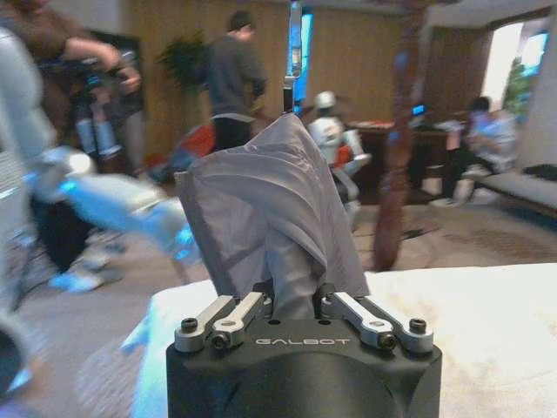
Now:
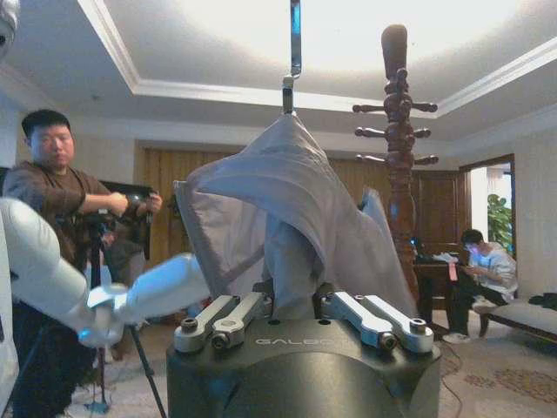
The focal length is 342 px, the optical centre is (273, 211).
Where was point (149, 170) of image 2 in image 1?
[136, 17]
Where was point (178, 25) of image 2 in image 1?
out of view
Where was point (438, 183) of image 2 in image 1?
[459, 42]
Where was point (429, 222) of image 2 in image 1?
[440, 88]
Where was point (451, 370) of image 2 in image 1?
[431, 229]
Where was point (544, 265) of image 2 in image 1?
[548, 136]
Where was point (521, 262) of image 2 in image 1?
[527, 132]
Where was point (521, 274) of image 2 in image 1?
[524, 144]
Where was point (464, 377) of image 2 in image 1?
[442, 235]
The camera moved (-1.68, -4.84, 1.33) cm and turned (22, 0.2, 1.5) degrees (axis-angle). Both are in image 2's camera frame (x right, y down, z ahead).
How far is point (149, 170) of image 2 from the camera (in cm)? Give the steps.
Same point in image 1: (136, 17)
Lens distortion: small
Without the rotation = (136, 17) rotated by (-22, -0.2, -1.5) degrees = (148, 169)
Disparity in x = 148 - 149 = -1 px, too small to triangulate
Depth by eye: about 472.3 cm
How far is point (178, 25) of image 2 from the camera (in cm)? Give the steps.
Same point in image 1: out of view, so can't triangulate
Depth by eye: about 249.5 cm
